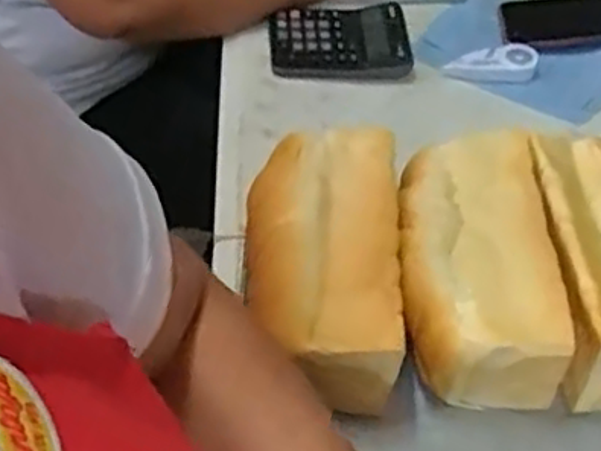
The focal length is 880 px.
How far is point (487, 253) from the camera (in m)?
0.640
